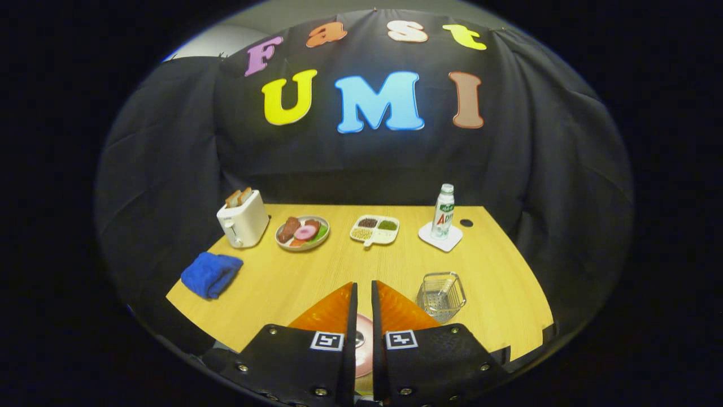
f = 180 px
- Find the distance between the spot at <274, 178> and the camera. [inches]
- 34.8 in
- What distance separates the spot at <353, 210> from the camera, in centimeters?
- 83.4 cm
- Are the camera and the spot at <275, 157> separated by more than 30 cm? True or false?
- true
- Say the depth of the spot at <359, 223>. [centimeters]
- 68.8 cm
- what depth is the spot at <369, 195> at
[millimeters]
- 863 mm
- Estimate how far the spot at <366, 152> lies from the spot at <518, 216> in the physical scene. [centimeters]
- 93.1 cm
